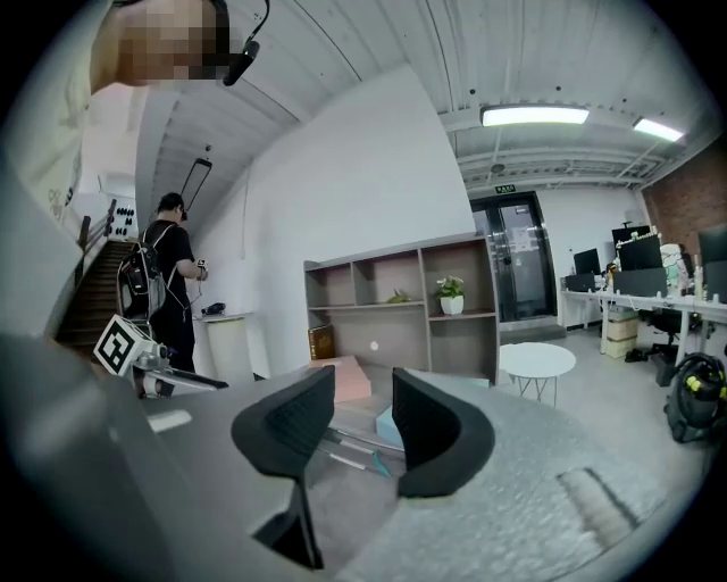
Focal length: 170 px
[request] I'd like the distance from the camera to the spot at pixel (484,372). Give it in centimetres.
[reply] Roughly 60.5 centimetres from the viewpoint.
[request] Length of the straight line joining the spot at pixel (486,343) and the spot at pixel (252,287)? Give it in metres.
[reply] Just about 1.798 metres.
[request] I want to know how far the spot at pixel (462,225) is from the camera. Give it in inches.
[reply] 26.7 inches from the camera.
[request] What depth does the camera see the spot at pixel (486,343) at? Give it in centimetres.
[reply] The camera is 62.2 centimetres from the spot at pixel (486,343).
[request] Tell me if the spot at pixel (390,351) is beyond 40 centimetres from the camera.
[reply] yes
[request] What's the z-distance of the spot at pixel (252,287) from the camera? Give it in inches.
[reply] 57.3 inches from the camera.
